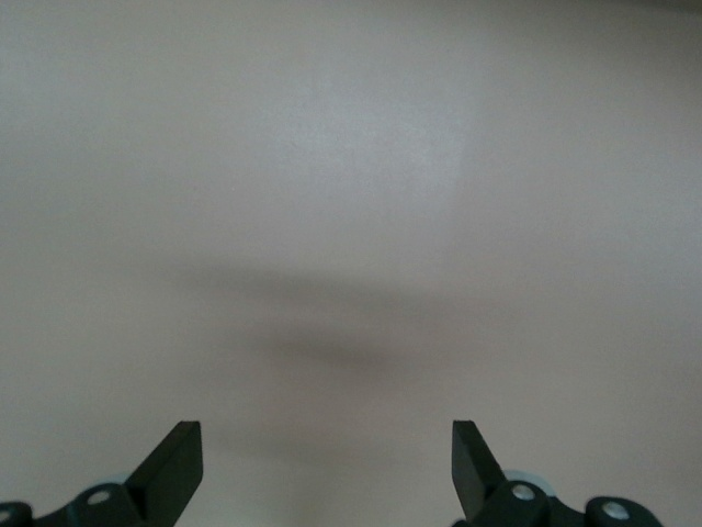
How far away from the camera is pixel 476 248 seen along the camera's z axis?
0.543 metres

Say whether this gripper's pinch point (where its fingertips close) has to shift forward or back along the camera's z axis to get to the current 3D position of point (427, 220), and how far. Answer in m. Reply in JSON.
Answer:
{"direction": "forward", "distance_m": 0.373}

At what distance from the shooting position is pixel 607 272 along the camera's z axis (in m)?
0.550

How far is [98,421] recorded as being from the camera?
57.1 cm

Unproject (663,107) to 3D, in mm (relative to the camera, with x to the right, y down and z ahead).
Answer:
(380, -198, 519)

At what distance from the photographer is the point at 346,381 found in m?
0.568

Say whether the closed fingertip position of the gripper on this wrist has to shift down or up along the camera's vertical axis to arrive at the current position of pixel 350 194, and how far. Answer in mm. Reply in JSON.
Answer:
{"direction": "up", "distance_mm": 154}

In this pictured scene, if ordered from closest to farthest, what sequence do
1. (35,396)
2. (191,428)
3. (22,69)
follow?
(191,428) → (22,69) → (35,396)

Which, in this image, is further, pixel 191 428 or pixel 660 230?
pixel 660 230

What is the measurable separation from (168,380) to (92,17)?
453 millimetres

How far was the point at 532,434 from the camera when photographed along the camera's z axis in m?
0.583

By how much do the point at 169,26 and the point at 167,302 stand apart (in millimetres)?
334

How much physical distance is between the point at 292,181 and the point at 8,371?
17.87 inches

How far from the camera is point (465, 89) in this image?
513 millimetres

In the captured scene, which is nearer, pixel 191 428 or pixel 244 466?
pixel 191 428

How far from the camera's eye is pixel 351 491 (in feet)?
1.945

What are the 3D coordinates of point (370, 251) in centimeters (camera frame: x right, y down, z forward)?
(2.0, -2.1, 54.2)

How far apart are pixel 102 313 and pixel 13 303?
0.114m

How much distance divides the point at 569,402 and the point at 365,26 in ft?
1.811

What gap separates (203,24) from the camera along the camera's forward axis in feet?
1.631

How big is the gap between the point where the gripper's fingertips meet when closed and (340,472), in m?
0.479

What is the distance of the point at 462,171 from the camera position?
52.8cm

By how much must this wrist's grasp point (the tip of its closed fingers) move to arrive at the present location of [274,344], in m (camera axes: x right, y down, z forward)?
(-0.094, 0.037, 0.395)

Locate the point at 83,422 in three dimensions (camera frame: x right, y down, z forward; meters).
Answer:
(-0.367, 0.208, 0.571)

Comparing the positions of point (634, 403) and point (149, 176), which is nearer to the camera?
point (149, 176)

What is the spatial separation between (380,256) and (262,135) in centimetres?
20.8

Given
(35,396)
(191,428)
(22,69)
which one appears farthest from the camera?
(35,396)
